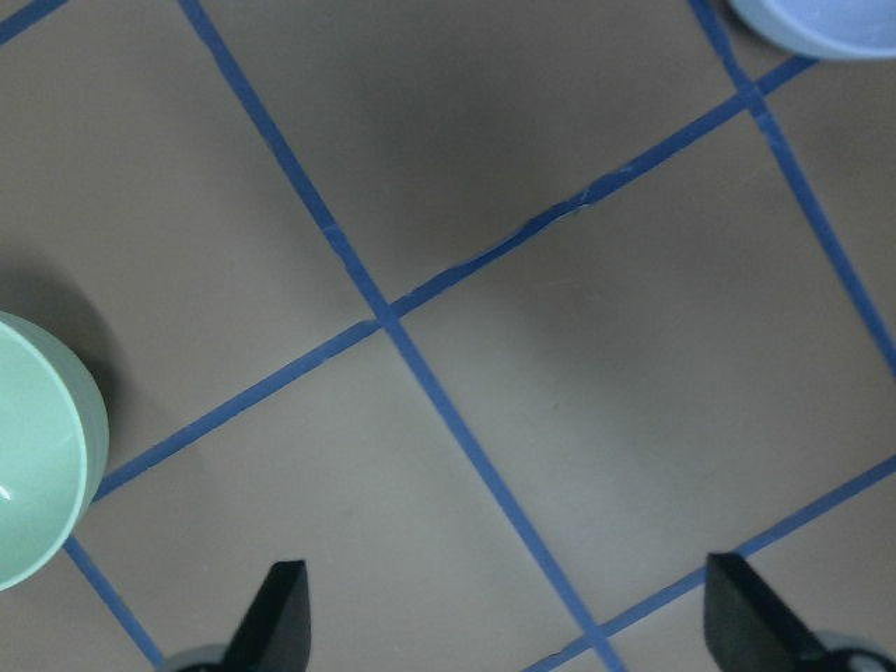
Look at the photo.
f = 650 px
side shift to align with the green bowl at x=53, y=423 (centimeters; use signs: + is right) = -24.2
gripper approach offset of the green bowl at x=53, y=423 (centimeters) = 20.8
